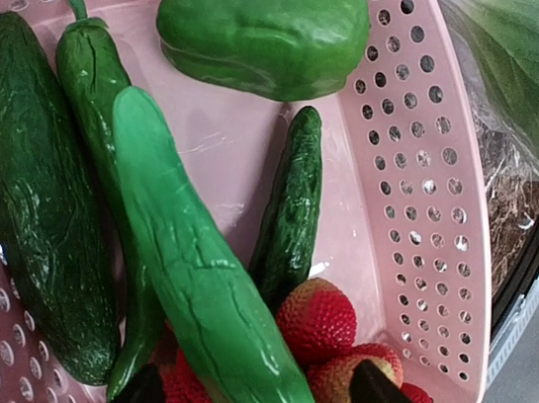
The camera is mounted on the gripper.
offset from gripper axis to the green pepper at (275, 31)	Right by 0.6cm, then up by 9.7cm
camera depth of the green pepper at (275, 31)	11.2cm
